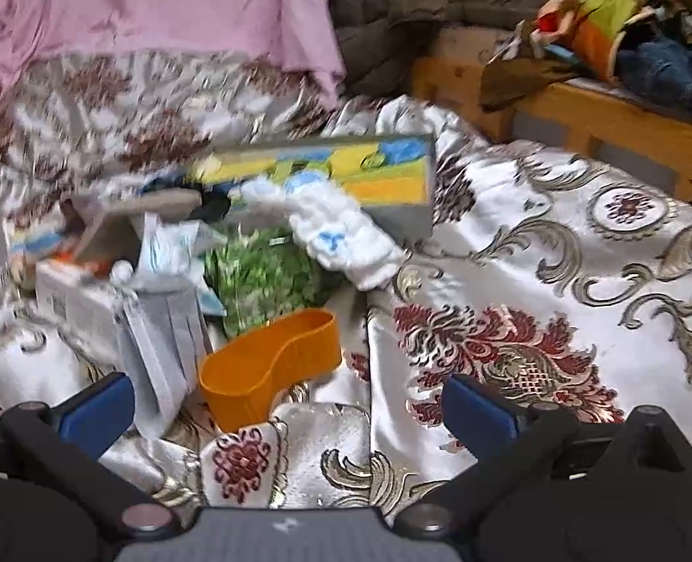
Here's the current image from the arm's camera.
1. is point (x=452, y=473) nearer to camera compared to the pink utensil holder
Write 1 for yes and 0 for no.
No pink utensil holder in view, so I can't say.
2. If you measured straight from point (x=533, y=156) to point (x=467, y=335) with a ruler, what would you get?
9.6 inches
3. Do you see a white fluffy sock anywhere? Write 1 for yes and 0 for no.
1
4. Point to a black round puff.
I can't tell, because I don't see any black round puff.
